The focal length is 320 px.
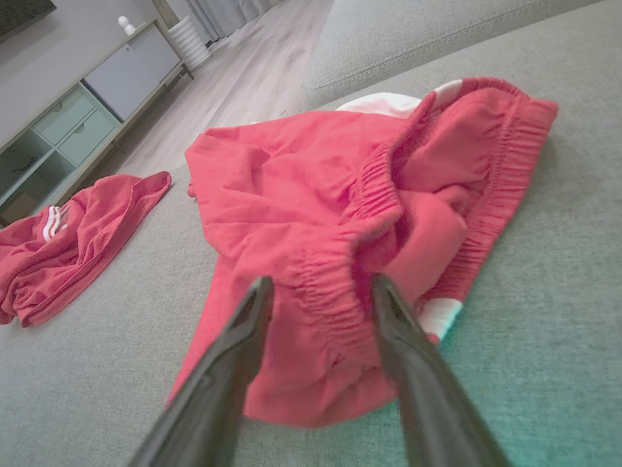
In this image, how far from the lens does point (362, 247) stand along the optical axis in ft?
0.36

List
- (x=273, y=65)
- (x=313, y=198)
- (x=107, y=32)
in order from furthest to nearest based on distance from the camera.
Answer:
(x=107, y=32)
(x=273, y=65)
(x=313, y=198)

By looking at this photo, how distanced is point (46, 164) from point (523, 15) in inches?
91.73

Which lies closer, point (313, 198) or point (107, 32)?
point (313, 198)

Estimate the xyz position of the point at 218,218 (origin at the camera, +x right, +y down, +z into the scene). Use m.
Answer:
(-0.050, -0.008, 0.174)

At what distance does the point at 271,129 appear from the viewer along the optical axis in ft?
0.98

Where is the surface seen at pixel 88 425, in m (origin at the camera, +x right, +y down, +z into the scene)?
(-0.144, 0.124, 0.194)

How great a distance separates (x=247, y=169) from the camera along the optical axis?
0.724ft

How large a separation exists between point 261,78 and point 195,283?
1926 millimetres

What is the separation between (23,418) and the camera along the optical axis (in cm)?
23.9

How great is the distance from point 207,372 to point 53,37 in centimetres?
308.8

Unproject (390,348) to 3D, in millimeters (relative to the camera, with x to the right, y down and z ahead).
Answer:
(20, 29, 77)

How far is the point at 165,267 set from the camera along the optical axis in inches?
10.25

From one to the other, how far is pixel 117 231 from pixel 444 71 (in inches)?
13.30

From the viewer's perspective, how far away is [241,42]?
291.4cm

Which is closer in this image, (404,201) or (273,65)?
(404,201)

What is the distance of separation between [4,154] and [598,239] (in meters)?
2.47

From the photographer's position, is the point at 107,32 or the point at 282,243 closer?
the point at 282,243

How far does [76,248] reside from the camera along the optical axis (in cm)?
37.0

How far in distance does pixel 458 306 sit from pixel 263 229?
0.277ft

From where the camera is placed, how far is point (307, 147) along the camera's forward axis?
9.44 inches

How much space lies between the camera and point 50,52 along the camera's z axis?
2202mm

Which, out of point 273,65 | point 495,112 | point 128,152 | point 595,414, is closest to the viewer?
point 595,414
